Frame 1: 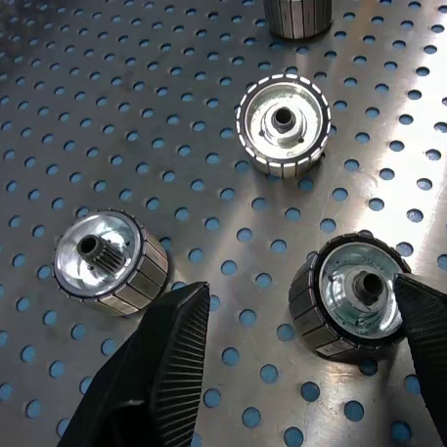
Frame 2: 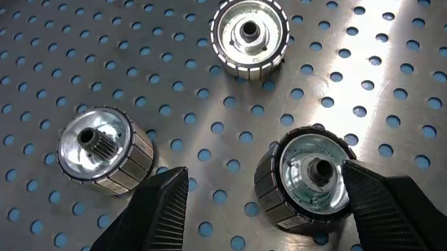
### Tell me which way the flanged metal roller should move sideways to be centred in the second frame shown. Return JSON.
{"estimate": "right"}

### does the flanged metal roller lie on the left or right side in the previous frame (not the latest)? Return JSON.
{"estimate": "left"}

